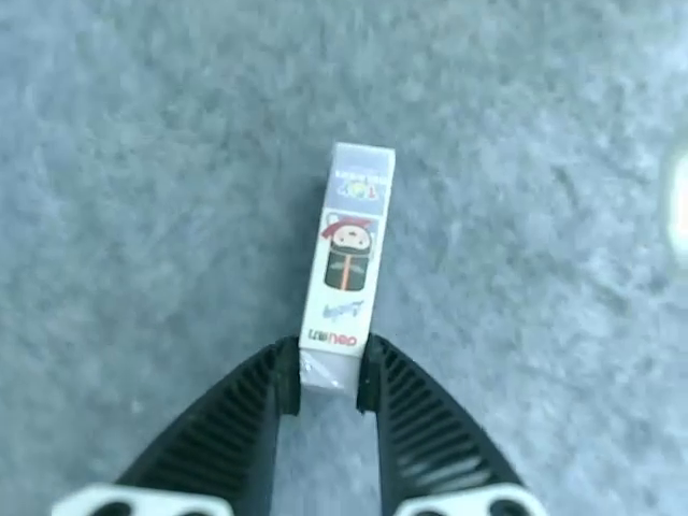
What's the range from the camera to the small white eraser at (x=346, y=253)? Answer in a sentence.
Measured from the camera, the small white eraser at (x=346, y=253) is 4.4 inches away.
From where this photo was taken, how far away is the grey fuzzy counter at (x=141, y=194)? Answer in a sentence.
The distance between the lens and the grey fuzzy counter at (x=141, y=194) is 5.3 inches.
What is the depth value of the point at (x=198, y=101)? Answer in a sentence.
In this image, the depth of the point at (x=198, y=101) is roughly 5.3 inches.
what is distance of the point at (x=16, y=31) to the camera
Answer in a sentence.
In this image, the depth of the point at (x=16, y=31) is roughly 5.3 inches.
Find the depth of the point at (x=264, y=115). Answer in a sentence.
The distance between the lens and the point at (x=264, y=115) is 5.3 inches.
